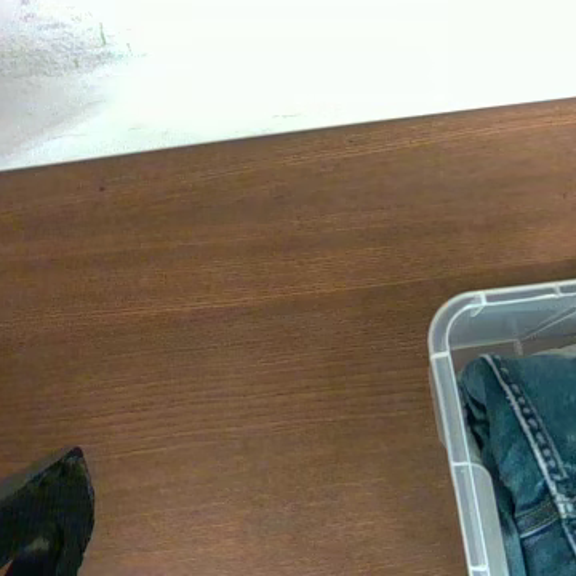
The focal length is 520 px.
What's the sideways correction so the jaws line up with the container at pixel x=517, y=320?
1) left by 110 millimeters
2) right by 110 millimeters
2)
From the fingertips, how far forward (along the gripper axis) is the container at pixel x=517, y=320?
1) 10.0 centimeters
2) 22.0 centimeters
2)
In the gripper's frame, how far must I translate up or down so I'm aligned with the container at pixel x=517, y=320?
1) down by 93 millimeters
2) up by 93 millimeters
1)
